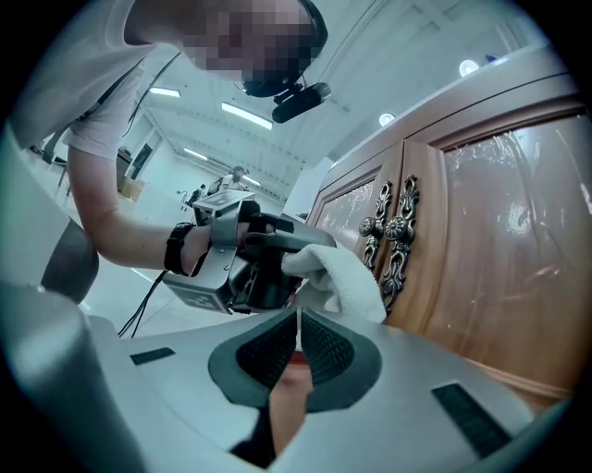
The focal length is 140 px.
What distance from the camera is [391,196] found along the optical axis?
142mm

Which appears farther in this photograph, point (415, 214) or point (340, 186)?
point (340, 186)

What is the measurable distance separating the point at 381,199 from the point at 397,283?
0.106 m

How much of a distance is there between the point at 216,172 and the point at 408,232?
24.469ft

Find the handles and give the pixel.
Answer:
(393, 231)

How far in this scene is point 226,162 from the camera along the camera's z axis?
17.233 feet

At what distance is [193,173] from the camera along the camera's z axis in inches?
208.63

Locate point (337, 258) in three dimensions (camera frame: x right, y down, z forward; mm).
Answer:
(36, 20, 124)

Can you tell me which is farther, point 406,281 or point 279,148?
point 279,148

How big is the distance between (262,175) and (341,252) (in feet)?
19.442

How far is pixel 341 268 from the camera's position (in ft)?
0.389

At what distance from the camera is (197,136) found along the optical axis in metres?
3.841

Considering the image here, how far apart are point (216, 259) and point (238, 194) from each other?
0.343 feet

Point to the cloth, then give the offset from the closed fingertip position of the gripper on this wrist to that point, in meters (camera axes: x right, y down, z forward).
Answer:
[342, 277], offset (0.046, -0.018, 0.007)

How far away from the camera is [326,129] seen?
7.943 feet

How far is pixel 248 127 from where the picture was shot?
3.071m

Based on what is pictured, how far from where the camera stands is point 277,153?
3.604m

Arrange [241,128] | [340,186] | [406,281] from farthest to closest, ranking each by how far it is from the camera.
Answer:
[241,128] > [340,186] > [406,281]

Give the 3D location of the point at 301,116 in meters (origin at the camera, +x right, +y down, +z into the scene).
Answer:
(0.067, -2.447, 2.315)
